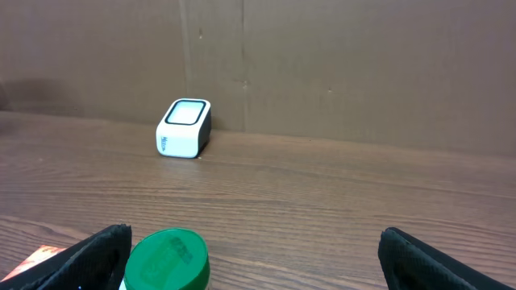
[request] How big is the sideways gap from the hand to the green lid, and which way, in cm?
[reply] left 7.0
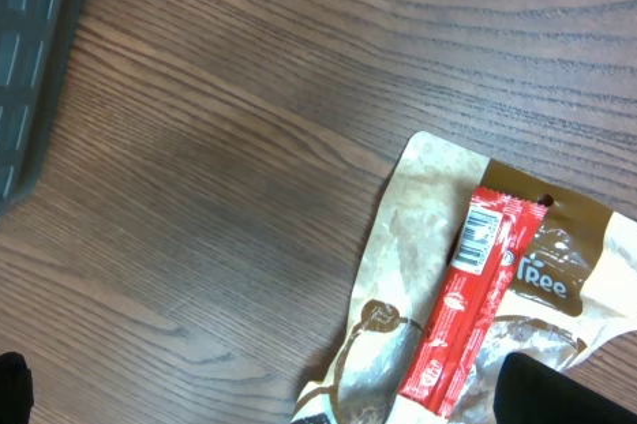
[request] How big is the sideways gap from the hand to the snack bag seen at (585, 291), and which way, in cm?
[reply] right 17.2
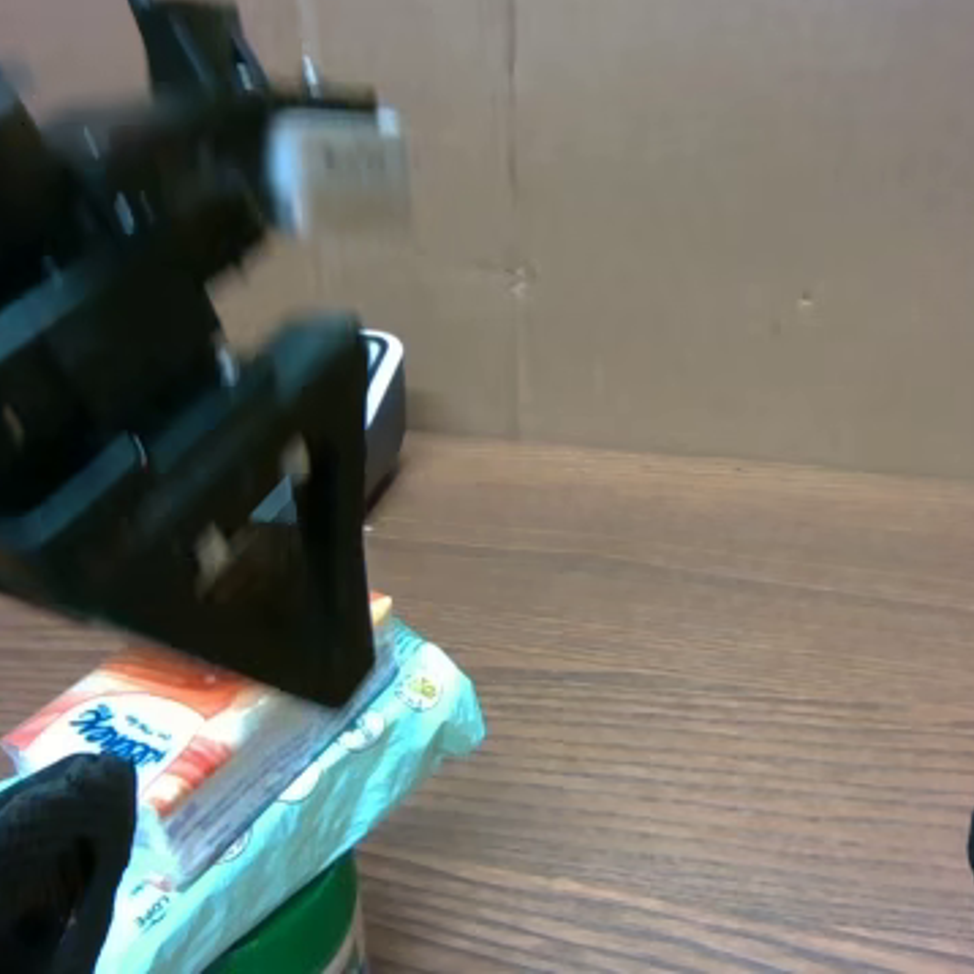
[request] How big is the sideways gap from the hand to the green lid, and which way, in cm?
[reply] left 5.4
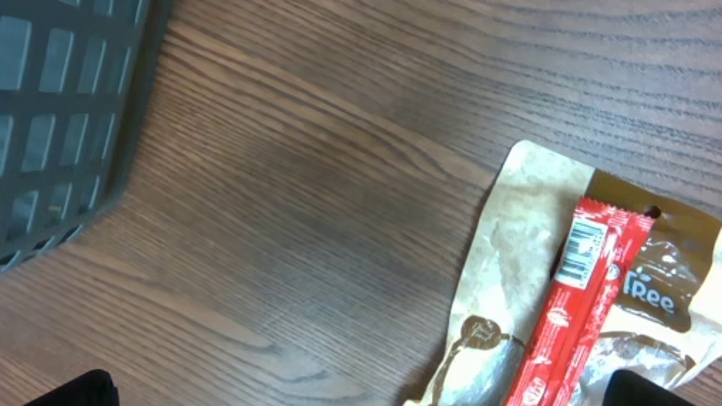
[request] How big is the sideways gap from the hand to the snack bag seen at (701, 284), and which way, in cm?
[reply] right 17.6
